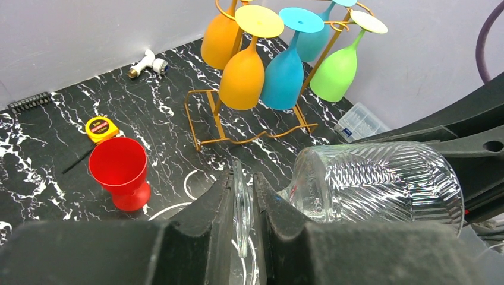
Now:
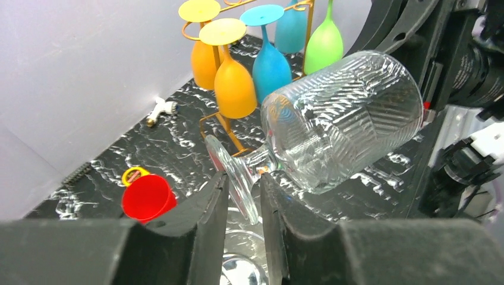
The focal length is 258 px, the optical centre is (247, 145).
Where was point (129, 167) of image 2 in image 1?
[96, 115]
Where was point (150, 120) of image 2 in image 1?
[133, 70]
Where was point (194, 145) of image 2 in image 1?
[173, 114]
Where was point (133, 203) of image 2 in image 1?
[102, 164]
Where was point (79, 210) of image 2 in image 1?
[23, 144]
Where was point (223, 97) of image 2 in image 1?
[230, 84]
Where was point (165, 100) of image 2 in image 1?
[155, 54]
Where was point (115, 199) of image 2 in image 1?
[70, 144]
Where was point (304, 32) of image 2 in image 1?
[322, 48]
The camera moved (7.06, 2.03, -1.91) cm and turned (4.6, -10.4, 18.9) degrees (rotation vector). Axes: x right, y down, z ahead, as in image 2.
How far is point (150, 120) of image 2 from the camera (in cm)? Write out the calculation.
Same point in image 1: (133, 70)
Lens distortion: small
Corrected for the turn = (133, 70) rotated by (-4.6, 10.4, -18.9) degrees = (173, 126)
Disparity in x = 173 - 150 = 23 px
Pixels from centre = 173 - 247 = -74 px
Depth = (focal length * move right - pixels from centre * move ahead) / disparity = (258 * 7.06 - (-74) * (-1.91)) / 23 = (1821.48 - 141.34) / 23 = 1680.14 / 23 = 73.0 cm
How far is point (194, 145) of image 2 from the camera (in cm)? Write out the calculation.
Same point in image 1: (173, 114)
Lens distortion: small
Corrected for the turn = (173, 114) rotated by (-4.6, 10.4, -18.9) degrees = (219, 152)
Disparity in x = 219 - 194 = 25 px
Pixels from centre = 219 - 247 = -28 px
Depth = (focal length * move right - pixels from centre * move ahead) / disparity = (258 * 7.06 - (-28) * (-1.91)) / 25 = (1821.48 - 53.48) / 25 = 1768 / 25 = 70.7 cm
